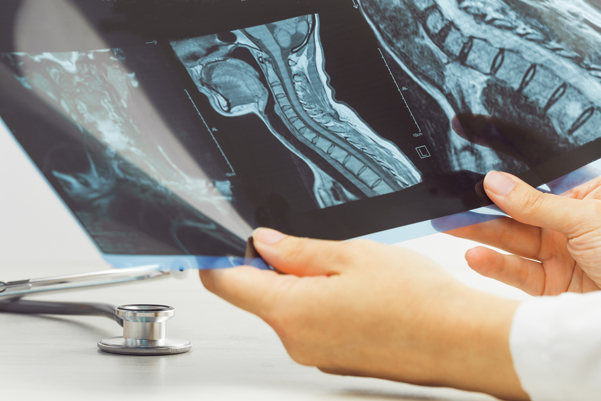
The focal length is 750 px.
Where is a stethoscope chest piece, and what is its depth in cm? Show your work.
Position in the image: (145, 332)
Opposite edges: (99, 341), (192, 343)
Span in pixels = √((192 - 99)² + (343 - 341)²) = 93 px
True span ≈ 4.5 cm
Distance from the camera = focal length × true span / span in pixels = 750 × 4.5 / 93 = 36.3 cm
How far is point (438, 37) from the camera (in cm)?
37.9
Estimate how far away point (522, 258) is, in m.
0.447
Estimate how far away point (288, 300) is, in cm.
29.1
